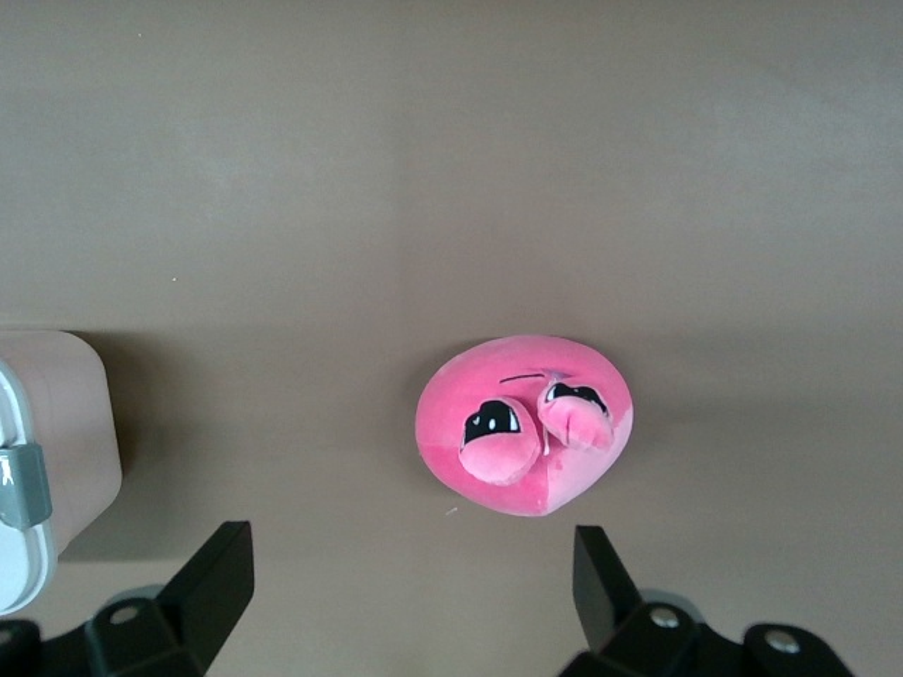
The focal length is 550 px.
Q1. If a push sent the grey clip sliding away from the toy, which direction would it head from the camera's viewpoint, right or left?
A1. left

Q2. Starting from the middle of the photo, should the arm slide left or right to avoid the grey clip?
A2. right

